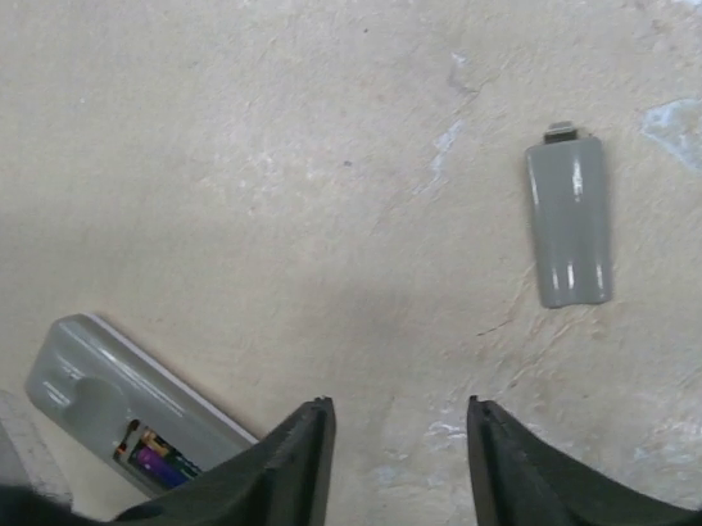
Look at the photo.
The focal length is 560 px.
**Width of the narrow grey cover strip at (569, 221) please. [meters] Just the number.**
0.026

**Please report the distance between the lens and the remote at (111, 382). [meters] Just the number.**
0.223

**length the narrow grey cover strip at (569, 221) please
[meters] Just the number.**
0.062

**Along the viewing direction, how far away is the narrow grey cover strip at (569, 221), in meters? Just the number.**
0.188

